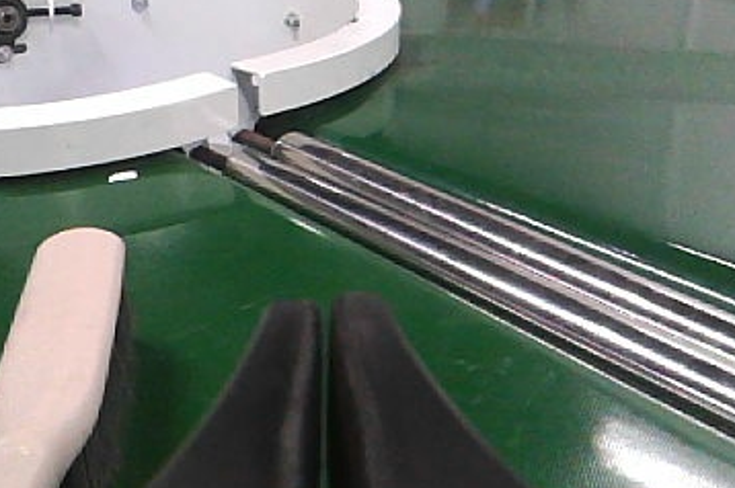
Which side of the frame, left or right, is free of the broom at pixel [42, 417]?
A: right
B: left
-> A: right
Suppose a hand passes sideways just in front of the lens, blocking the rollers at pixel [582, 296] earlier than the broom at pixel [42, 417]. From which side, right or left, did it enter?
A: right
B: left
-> A: right
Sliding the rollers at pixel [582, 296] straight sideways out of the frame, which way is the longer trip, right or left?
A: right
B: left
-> B: left
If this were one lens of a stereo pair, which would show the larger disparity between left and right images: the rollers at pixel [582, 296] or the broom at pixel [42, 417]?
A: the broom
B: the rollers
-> A: the broom
